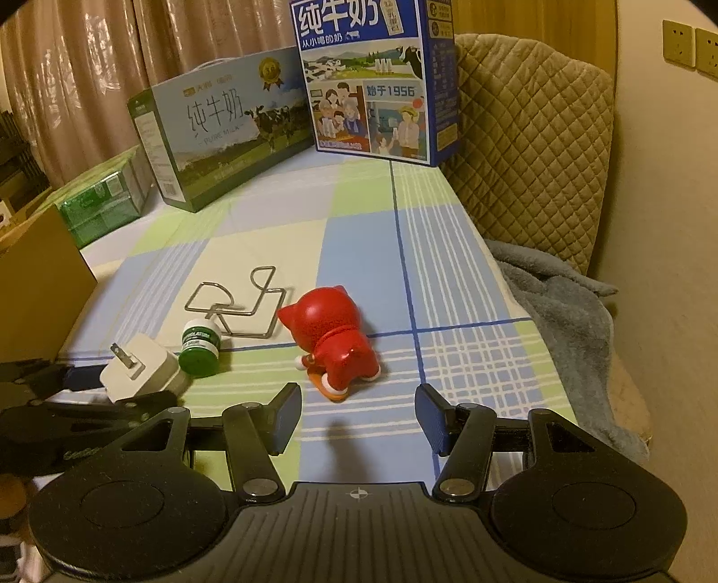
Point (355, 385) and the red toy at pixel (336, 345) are 0.034 meters apart.
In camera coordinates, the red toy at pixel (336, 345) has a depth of 0.195 meters.
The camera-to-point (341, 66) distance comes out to 0.397 meters.
